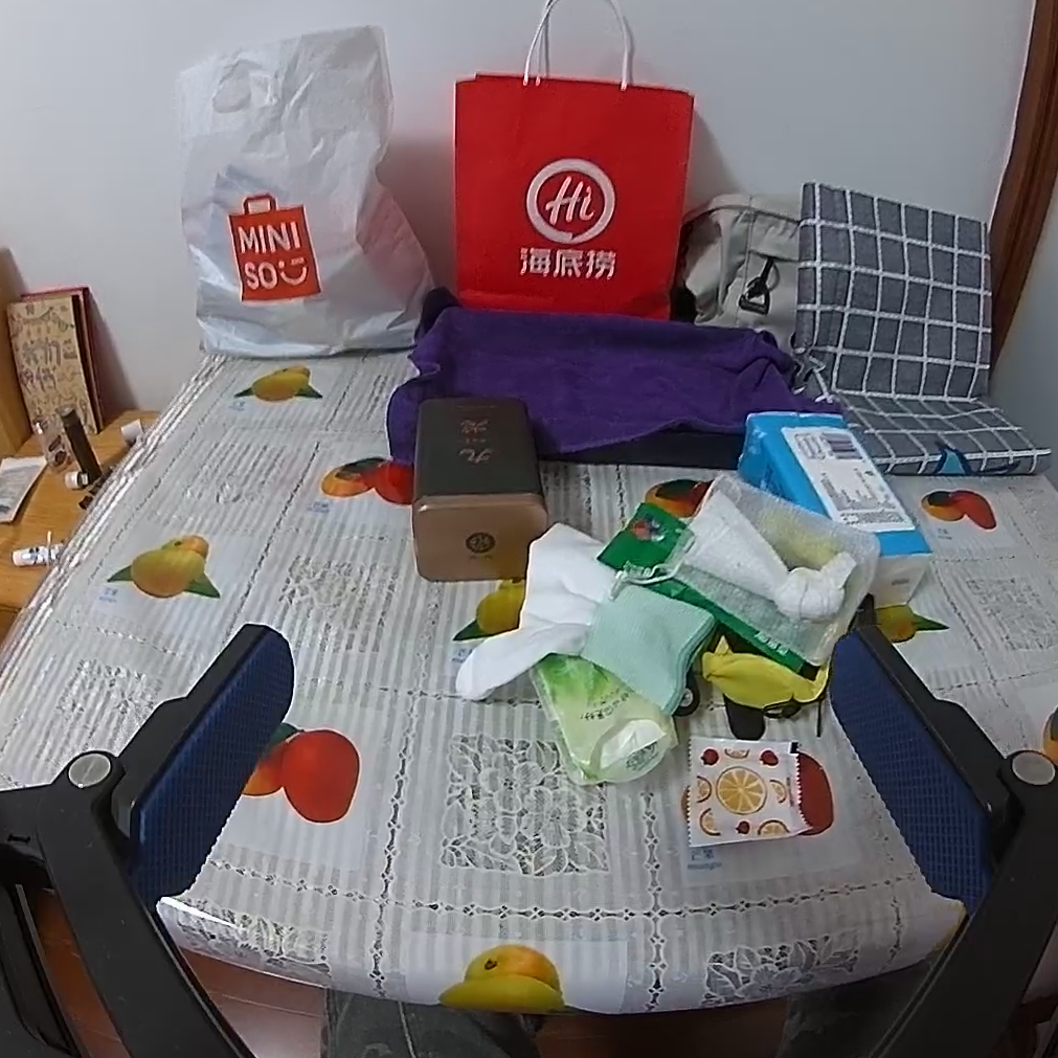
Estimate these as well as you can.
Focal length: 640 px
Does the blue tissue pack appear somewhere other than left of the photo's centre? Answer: Yes
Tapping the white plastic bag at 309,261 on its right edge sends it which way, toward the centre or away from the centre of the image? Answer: Away from the centre
